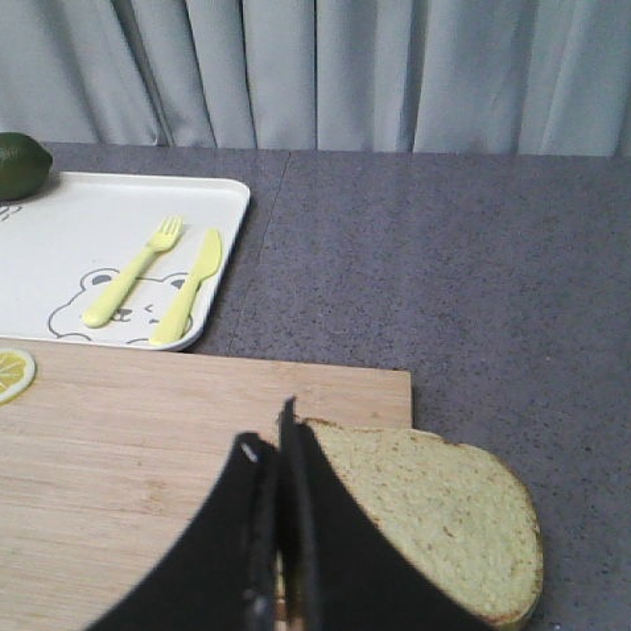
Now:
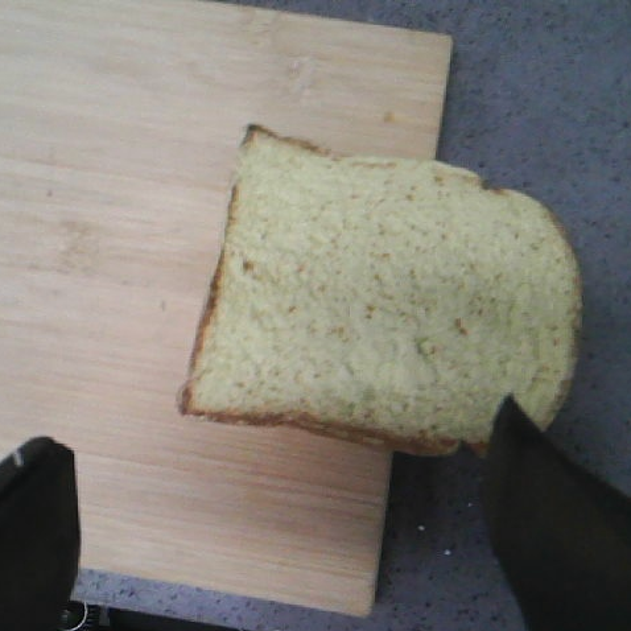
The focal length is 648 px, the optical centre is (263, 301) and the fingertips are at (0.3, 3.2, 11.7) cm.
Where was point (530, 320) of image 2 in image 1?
[499, 526]
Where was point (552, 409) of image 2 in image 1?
[533, 591]
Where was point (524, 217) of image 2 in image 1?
[479, 460]
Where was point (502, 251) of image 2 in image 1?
[467, 481]
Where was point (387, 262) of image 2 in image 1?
[385, 488]
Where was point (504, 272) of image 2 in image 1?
[472, 494]
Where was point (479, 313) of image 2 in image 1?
[460, 522]
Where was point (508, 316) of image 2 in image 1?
[482, 523]
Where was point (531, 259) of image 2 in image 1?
[490, 486]
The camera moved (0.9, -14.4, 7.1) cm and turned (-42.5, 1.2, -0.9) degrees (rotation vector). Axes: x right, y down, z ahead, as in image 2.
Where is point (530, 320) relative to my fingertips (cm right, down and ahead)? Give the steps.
Match in image 1: (499, 526)
Lens distortion: small
With the camera's turn undone = (499, 526) rotated by (42.5, -1.2, 0.9) degrees = (490, 25)
Parallax in y = 25 - 320 = -295 px
Pixels from centre = 25 - 301 = -276 px
Depth = (focal length * move down - pixels from centre * move ahead) / parallax = (648 * (-14.4) - (-276) * 7.1) / (-295) = (-9331.2 - (-1959.6)) / (-295) = -7371.6 / (-295) = 25.0 cm
Right of the camera = (x - centre x) * depth / focal length = (530 - 263) * 25.0 / 648 = 10.3 cm
Down from the camera = (y - centre y) * depth / focal length = (320 - 301) * 25.0 / 648 = 0.7 cm
From the fingertips = (right, down, depth) - fingertips = (10.3, 0.7, 25.0) - (0.3, 3.2, 11.7) = (10.0, -2.5, 13.3) cm
Between the fingers? no
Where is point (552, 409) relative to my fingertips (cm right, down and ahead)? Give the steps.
Match in image 1: (533, 591)
Lens distortion: small
With the camera's turn undone = (533, 591) rotated by (42.5, -1.2, 0.9) degrees = (506, 89)
Parallax in y = 89 - 409 = -320 px
Pixels from centre = 89 - 301 = -212 px
Depth = (focal length * move down - pixels from centre * move ahead) / parallax = (648 * (-14.4) - (-212) * 7.1) / (-320) = (-9331.2 - (-1505.2)) / (-320) = -7826 / (-320) = 24.5 cm
Right of the camera = (x - centre x) * depth / focal length = (552 - 263) * 24.5 / 648 = 10.9 cm
Down from the camera = (y - centre y) * depth / focal length = (409 - 301) * 24.5 / 648 = 4.1 cm
From the fingertips = (right, down, depth) - fingertips = (10.9, 4.1, 24.5) - (0.3, 3.2, 11.7) = (10.6, 0.9, 12.8) cm
Between the fingers? no
